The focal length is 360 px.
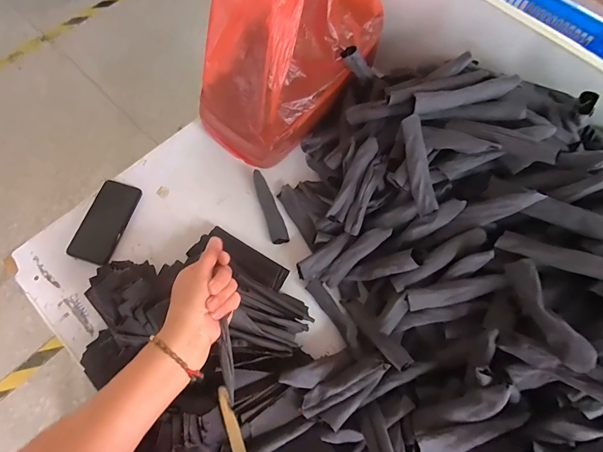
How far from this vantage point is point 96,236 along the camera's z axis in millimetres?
642

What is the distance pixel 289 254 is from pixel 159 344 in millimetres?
352

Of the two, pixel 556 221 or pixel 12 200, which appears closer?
pixel 556 221

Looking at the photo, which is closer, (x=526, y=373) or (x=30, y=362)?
(x=526, y=373)

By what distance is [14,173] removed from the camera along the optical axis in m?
1.577

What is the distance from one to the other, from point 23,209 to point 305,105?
4.993ft

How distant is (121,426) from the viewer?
1.063 ft

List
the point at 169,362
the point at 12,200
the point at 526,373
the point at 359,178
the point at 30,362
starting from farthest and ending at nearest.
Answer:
1. the point at 12,200
2. the point at 30,362
3. the point at 359,178
4. the point at 526,373
5. the point at 169,362

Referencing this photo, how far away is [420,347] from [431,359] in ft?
0.087

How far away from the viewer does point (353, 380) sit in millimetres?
560

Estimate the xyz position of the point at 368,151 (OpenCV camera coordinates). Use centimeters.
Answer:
(11.2, -12.7, 63.9)

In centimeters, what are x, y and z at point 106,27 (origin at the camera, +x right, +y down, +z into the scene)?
(-108.4, -110.0, 191.2)

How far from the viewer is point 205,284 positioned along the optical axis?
410 mm

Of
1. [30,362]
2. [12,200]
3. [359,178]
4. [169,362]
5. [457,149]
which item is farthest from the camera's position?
[12,200]

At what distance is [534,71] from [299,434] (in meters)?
0.704

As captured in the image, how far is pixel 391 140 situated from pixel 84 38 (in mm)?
2032

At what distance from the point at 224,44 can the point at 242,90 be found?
0.078 m

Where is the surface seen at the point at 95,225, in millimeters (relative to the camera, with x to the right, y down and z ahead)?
(-388, 0, 648)

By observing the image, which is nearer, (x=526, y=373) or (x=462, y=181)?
(x=526, y=373)

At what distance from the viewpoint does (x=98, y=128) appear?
162.2 centimetres

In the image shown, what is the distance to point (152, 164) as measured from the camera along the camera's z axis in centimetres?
72.2

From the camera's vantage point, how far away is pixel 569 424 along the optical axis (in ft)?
1.511

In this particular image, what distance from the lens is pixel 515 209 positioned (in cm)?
53.5
